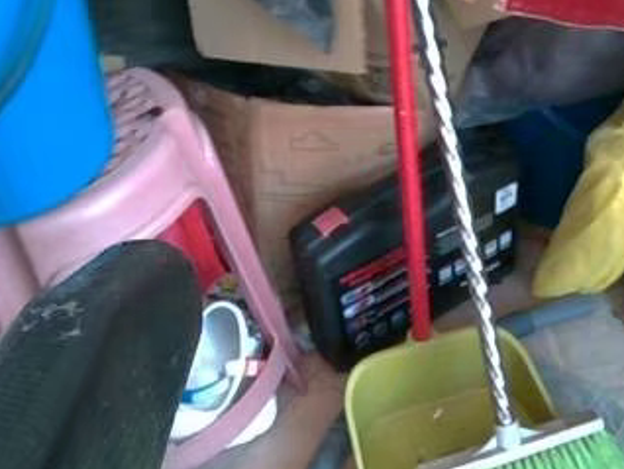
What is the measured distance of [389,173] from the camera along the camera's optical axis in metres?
1.047

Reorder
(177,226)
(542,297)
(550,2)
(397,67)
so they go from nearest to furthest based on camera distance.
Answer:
1. (550,2)
2. (397,67)
3. (177,226)
4. (542,297)

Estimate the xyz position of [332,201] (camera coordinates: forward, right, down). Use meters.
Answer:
(1.054, 0.030, -0.043)

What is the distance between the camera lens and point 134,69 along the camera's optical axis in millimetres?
909

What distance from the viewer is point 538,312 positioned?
1095 mm

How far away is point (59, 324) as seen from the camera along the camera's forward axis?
0.075m

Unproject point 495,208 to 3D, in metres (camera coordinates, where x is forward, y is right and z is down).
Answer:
(1.040, 0.244, -0.033)

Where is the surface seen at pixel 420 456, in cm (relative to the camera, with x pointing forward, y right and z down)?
(99.5, 13.9, 28.0)

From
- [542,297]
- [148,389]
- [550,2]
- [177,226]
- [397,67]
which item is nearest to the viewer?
[148,389]

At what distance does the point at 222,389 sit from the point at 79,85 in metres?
0.407

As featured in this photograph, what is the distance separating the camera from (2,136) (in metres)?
0.662

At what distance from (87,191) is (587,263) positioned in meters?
0.622

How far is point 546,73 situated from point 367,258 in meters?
0.311

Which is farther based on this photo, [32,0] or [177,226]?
[177,226]

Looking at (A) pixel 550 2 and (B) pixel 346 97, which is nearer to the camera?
(A) pixel 550 2

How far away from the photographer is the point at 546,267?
3.520 ft

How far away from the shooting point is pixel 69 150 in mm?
729

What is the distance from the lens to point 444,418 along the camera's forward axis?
1021mm

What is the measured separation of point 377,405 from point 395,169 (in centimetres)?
30.3

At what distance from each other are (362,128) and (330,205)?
0.339ft

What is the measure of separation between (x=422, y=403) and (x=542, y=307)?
8.83 inches

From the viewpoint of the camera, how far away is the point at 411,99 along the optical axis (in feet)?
2.568

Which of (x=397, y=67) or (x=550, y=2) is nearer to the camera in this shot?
(x=550, y=2)
